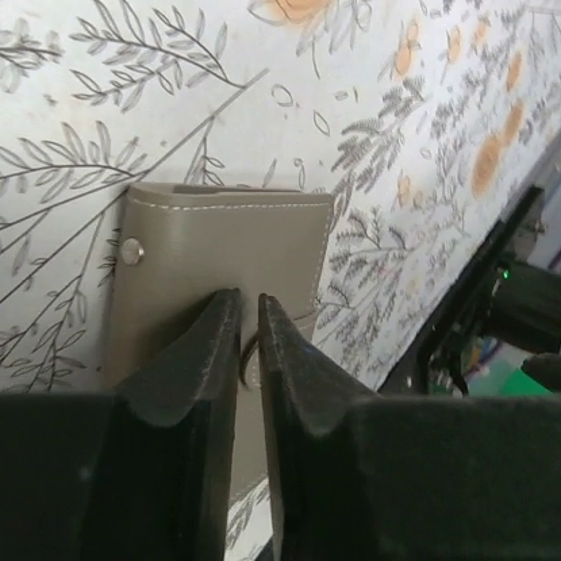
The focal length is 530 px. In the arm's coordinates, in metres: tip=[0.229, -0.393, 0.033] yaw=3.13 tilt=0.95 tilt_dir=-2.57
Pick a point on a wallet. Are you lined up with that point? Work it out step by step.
Wallet: at (192, 242)
Going straight down, the gripper lands at: (247, 305)
Gap right in the picture ≈ -0.018 m
Gap up in the picture ≈ 0.025 m
Picture right, in the arm's axes = (cos(yaw), sin(yaw)) = (cos(3.13), sin(3.13)) = (-1.000, 0.012)
Picture up, in the arm's axes = (-sin(yaw), cos(yaw)) = (-0.012, -1.000)
Move = gap right · picture right + gap up · picture up = -0.018 · (-1.000, 0.012) + 0.025 · (-0.012, -1.000) = (0.018, -0.025) m
Target = tip + move = (0.229, -0.393) + (0.018, -0.025) = (0.247, -0.418) m
Length of the move = √(0.018² + (-0.025)²) = 0.031 m
Lined up (within 0.02 m)? 0.031 ≥ 0.02, so no
